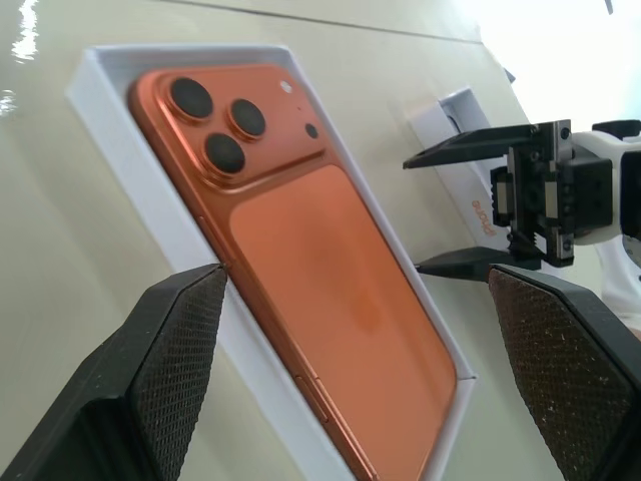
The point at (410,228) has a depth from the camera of 259 mm.
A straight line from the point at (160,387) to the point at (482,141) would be 205 mm long.
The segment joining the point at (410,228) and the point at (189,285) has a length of 199 mm.
